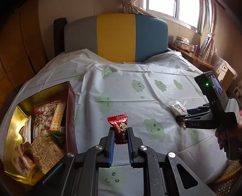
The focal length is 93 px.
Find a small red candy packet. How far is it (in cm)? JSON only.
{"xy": [119, 128], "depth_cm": 10.8}
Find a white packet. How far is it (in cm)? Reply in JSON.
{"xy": [176, 108], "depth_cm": 23.7}
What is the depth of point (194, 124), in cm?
13.7
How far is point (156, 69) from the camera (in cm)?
40.2
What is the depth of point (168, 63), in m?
0.69
